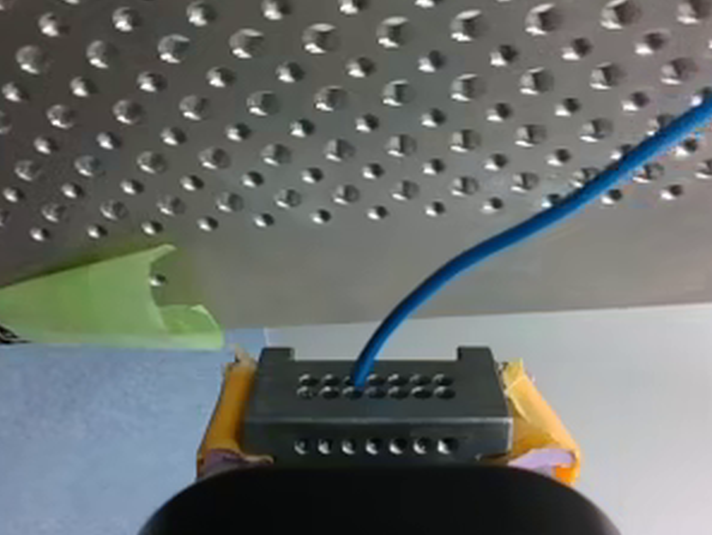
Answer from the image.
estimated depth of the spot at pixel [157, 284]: 28cm.
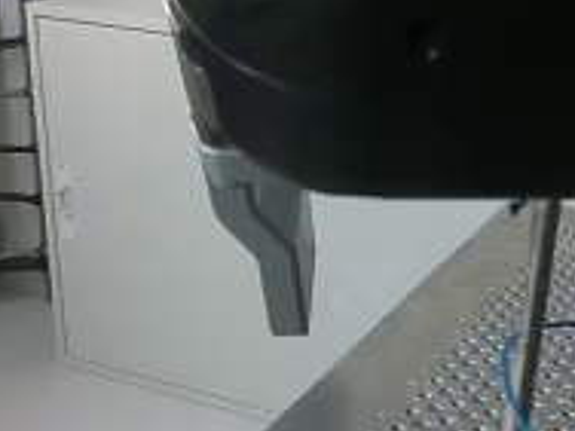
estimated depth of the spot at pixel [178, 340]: 177cm.
